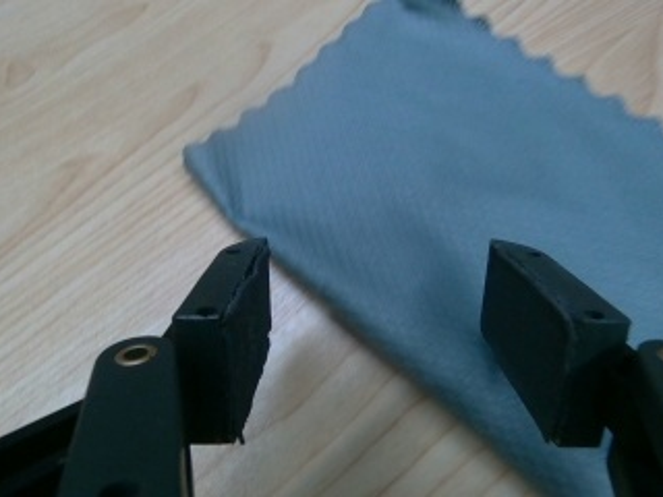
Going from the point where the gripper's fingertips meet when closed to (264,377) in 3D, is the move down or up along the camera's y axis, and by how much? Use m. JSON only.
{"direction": "down", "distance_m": 0.027}

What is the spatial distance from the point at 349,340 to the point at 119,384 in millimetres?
70

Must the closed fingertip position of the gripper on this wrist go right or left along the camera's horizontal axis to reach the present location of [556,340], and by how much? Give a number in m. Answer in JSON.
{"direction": "right", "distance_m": 0.026}

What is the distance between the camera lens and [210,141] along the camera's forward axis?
156 millimetres

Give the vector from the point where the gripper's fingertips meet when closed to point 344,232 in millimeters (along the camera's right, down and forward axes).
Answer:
(-6, -12, 23)

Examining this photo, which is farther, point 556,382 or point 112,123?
point 112,123

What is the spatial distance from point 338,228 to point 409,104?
0.056 meters

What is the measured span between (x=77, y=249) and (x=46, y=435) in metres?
0.090

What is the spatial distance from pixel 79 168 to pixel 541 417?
156mm

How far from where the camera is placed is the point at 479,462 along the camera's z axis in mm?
107

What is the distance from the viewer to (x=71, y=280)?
0.134 m

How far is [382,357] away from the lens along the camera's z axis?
0.119 m

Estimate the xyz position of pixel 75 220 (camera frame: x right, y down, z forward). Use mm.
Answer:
(-82, -9, 144)

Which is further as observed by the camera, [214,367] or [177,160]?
[177,160]

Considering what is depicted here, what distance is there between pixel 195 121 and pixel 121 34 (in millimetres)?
63

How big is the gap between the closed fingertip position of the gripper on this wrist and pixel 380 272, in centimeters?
1.7

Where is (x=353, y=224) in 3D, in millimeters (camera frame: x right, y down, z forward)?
(7, -7, 138)

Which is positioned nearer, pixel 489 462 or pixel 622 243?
pixel 489 462

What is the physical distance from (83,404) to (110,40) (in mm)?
175

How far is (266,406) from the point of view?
0.115m

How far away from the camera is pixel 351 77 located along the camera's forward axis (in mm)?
167

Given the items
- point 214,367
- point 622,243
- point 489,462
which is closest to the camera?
point 214,367

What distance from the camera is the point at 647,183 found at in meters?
0.139

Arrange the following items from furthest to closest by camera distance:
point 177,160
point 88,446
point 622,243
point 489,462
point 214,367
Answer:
point 177,160 → point 622,243 → point 489,462 → point 214,367 → point 88,446

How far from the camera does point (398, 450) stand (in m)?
0.109

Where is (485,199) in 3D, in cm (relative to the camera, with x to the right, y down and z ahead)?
(4.8, -1.5, 13.9)

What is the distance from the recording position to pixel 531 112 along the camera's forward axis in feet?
0.505
